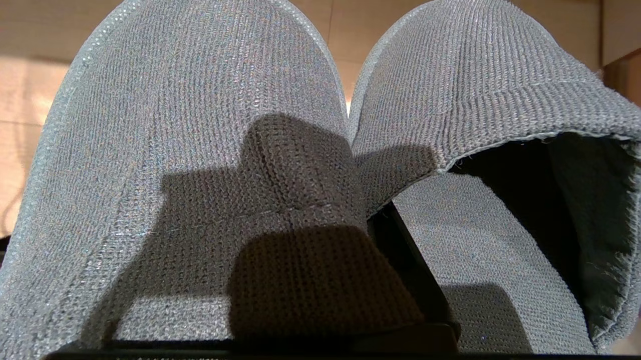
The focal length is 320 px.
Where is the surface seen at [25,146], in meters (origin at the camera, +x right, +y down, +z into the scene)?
(-0.539, -0.062, 0.577)

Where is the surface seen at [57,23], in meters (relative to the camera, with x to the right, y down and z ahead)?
(-0.499, -0.294, 0.598)

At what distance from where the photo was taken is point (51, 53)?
0.594m

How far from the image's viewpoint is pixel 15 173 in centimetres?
57.0

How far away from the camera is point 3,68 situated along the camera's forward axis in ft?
1.922

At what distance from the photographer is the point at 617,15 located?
624mm

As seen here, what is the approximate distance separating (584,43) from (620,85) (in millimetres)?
106

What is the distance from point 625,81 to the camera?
0.605 meters

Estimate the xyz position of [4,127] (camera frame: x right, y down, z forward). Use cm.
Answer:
(-57.6, -9.5, 57.6)

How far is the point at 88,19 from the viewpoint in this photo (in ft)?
1.976

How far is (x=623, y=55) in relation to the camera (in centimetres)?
60.5

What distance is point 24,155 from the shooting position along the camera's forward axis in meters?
0.576

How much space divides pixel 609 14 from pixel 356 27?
505mm

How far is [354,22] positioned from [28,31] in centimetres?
60.9

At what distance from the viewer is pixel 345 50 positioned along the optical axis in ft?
2.027
